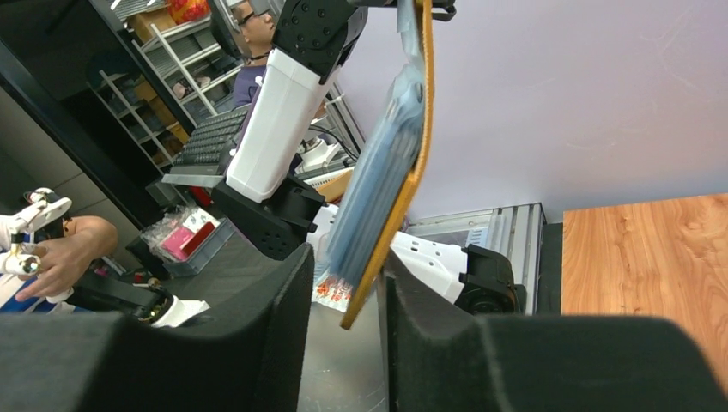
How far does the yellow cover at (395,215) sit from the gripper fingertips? 3.5cm
